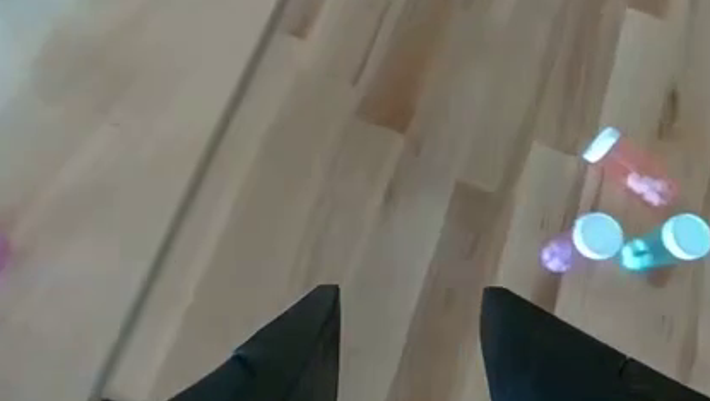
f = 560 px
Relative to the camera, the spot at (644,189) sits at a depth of 38.7 centimeters.
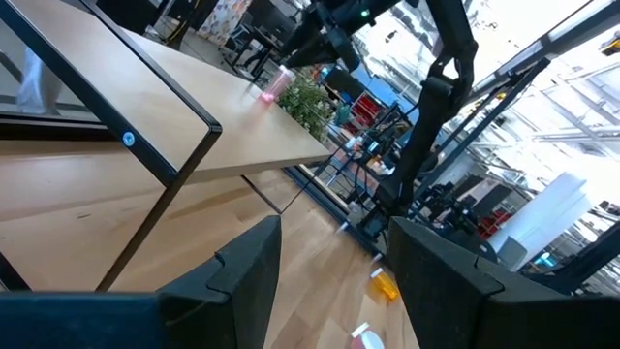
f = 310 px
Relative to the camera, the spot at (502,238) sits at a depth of 362.9 centimeters.
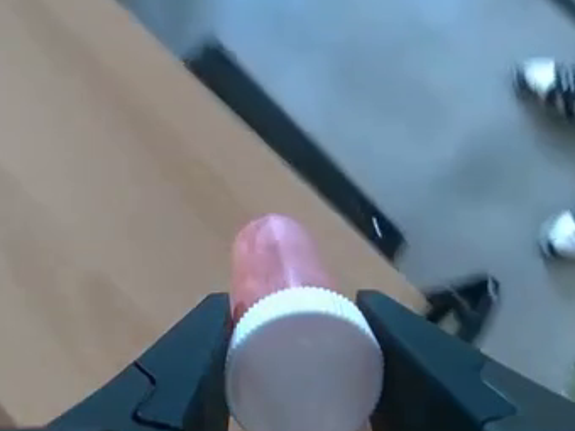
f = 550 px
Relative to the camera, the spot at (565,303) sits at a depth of 140.3 centimeters.
